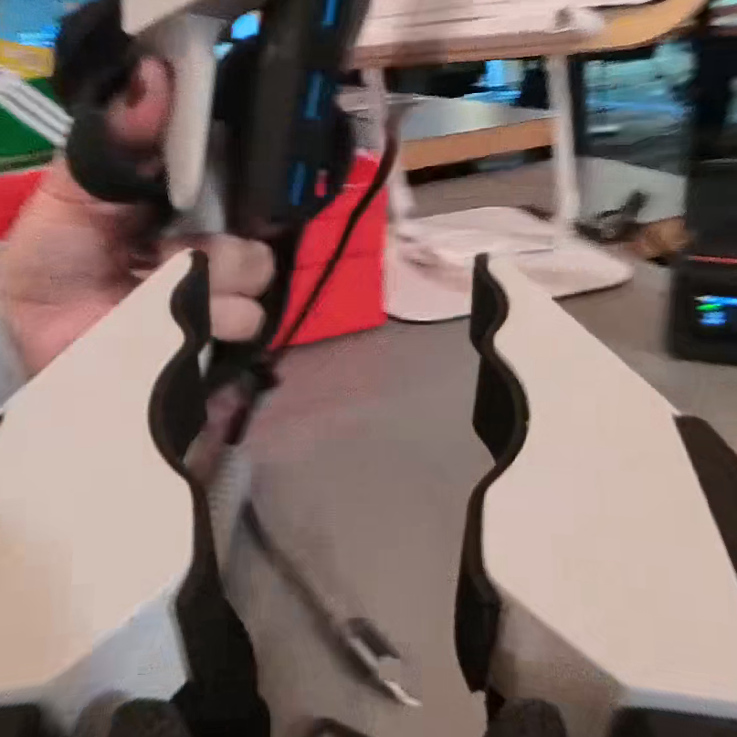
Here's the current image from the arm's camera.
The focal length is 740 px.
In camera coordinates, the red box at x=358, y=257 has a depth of 43 cm.
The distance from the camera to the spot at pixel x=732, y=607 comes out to 7 cm.
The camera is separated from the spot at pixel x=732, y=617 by 7 cm.
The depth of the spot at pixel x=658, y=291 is 47 cm.
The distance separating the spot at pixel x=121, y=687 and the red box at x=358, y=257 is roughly 37 cm.
